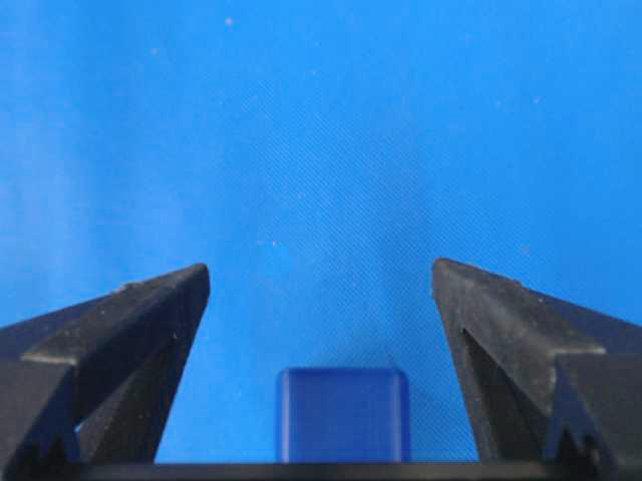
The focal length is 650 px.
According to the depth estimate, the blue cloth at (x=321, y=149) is 24 centimeters from the camera.
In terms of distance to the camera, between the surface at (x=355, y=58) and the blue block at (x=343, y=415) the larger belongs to the surface at (x=355, y=58).
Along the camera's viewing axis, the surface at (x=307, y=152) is 24 centimeters out.
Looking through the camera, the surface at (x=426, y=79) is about 24 centimeters away.
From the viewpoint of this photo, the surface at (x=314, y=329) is 23 centimeters away.
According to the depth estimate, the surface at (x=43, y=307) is 24 centimeters from the camera.
